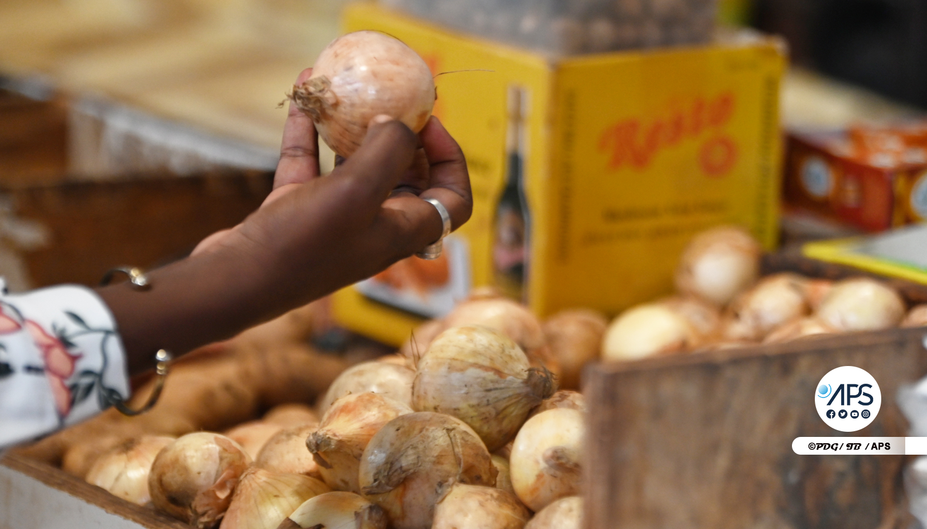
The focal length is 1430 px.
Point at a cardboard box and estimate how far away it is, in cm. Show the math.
Position in the image: (587, 167)
Endpoints: (339, 293), (776, 115)
Span in the image = sqrt((776 - 339)**2 + (293 - 115)**2) = 472 px
True span ~ 34.9 cm
Depth = focal length * true span / span in the image = 1430 * 34.9 / 472 = 105.7 cm
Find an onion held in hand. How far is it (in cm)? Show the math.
Position in the image: (364, 87)
Endpoints: (297, 107), (427, 70)
Span in the image = sqrt((427 - 297)**2 + (107 - 70)**2) = 135 px
True span ~ 6.0 cm
Depth = focal length * true span / span in the image = 1430 * 6.0 / 135 = 63.6 cm
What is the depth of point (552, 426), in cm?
67.2
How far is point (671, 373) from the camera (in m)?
0.563
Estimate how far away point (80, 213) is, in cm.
127.2
